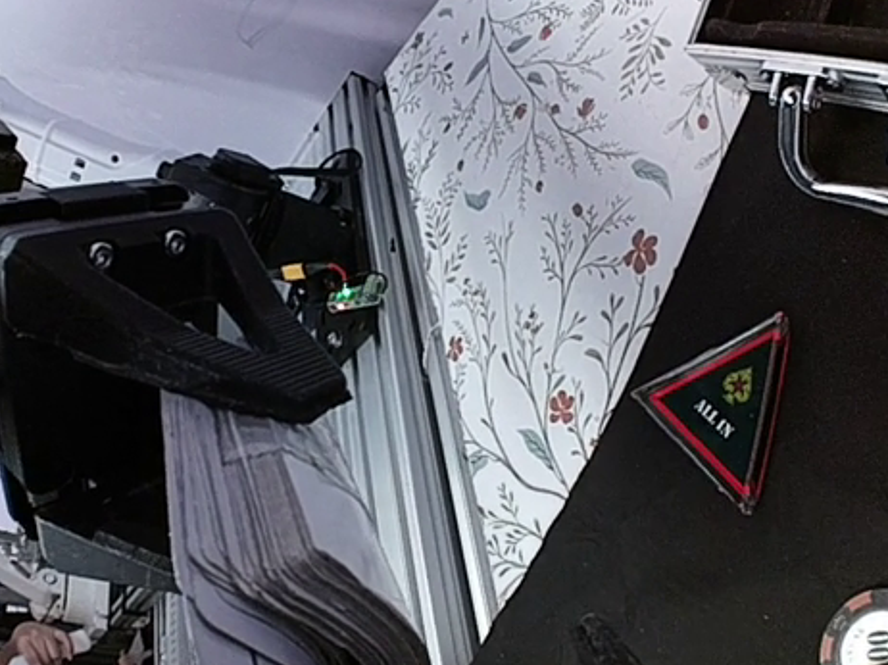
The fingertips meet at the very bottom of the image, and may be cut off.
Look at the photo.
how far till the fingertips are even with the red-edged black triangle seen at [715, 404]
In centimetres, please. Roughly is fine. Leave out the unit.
12
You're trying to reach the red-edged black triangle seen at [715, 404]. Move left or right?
right
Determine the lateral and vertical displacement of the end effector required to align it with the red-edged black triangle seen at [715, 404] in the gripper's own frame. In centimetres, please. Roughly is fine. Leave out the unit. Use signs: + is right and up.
[10, -3]
